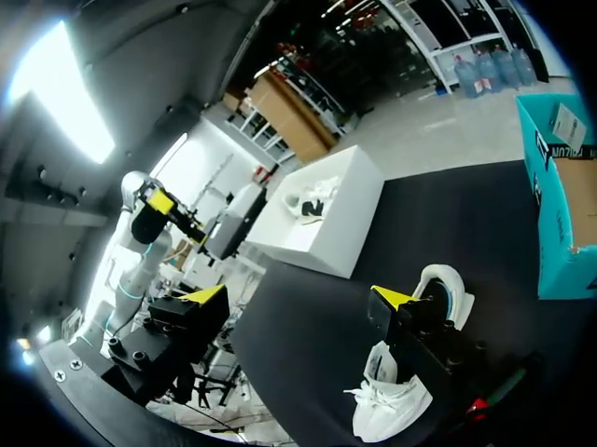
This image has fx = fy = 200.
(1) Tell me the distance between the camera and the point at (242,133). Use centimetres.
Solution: 451.1
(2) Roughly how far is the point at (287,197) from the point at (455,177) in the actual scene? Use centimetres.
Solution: 54.4
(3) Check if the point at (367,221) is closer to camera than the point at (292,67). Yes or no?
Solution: yes
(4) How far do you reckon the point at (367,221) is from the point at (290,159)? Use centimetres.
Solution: 448.7
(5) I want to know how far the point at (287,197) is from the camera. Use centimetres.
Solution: 70.9
